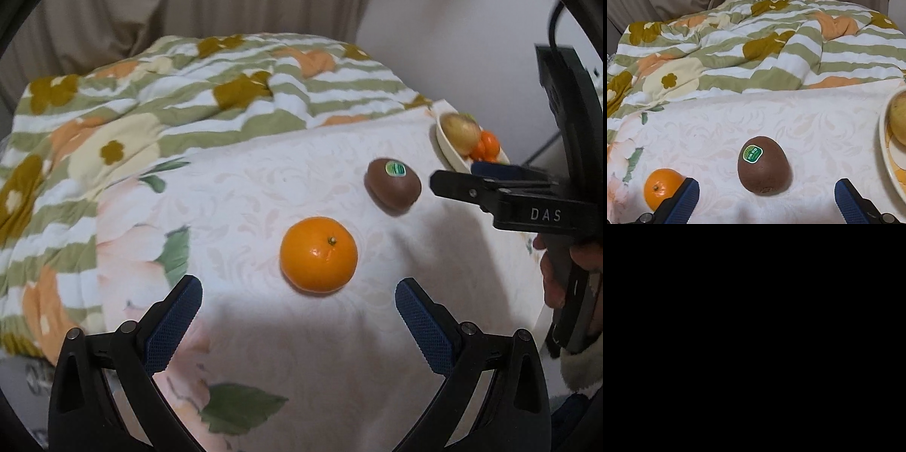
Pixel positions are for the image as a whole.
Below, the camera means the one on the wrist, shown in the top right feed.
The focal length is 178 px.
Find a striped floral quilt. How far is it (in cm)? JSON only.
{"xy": [765, 51], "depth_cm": 57.0}
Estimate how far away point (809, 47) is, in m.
0.522
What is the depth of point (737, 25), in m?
0.766
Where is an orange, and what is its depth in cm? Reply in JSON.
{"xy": [662, 187], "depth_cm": 16.1}
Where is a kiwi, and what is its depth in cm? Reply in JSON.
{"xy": [764, 165], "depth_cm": 16.5}
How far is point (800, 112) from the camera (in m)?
0.236
